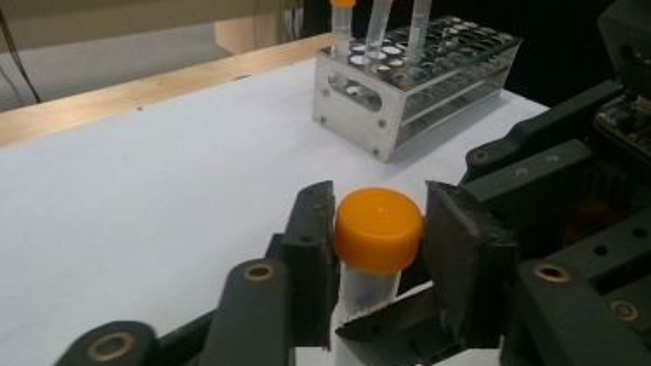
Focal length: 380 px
**What's the actual width across the orange cap at (379, 224)? No need to be exact.**
It measures about 21 mm.

**Which of the two, the tube at (412, 49) or the orange cap at (379, 224), is further from the camera?**
The tube, it's more distant.

